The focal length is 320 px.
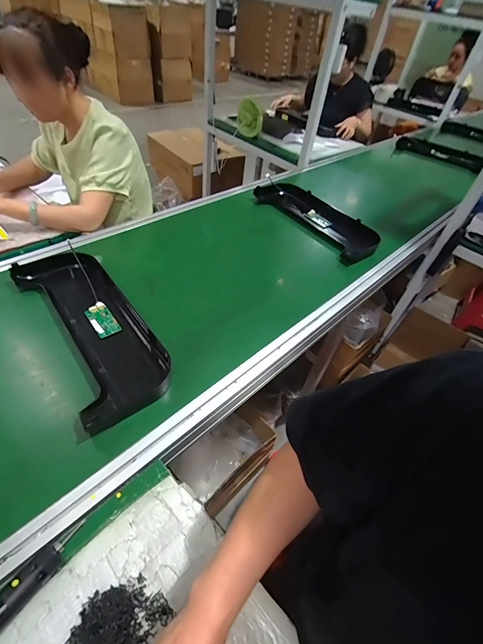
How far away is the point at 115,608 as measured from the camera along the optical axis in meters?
0.391

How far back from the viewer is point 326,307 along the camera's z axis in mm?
827

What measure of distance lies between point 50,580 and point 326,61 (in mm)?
1678

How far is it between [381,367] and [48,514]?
1.412m

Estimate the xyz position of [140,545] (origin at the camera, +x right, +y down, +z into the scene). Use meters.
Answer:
(-0.142, 0.315, 0.445)

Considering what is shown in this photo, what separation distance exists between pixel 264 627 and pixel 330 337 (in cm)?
105.6

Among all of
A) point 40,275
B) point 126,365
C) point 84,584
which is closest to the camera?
point 84,584

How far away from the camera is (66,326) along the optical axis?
698 mm

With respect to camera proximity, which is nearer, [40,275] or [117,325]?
[117,325]

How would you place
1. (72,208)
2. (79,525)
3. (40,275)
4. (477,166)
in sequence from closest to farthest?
(79,525) < (40,275) < (72,208) < (477,166)

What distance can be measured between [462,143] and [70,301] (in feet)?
8.313

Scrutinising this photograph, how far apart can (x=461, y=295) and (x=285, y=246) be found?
1.782 metres

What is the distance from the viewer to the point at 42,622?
1.245 ft

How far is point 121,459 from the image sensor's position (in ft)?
1.767

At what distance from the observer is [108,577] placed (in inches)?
16.34

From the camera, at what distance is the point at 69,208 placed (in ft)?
2.915

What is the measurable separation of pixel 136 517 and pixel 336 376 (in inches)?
45.10

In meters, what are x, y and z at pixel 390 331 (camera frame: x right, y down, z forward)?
(0.754, 0.050, 1.598)

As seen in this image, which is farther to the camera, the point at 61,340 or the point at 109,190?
the point at 109,190

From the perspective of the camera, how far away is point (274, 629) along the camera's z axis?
0.395 metres

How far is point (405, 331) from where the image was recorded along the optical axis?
158.1 cm

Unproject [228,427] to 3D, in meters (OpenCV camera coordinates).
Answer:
(-0.049, 0.405, 1.215)

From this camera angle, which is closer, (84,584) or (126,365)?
(84,584)
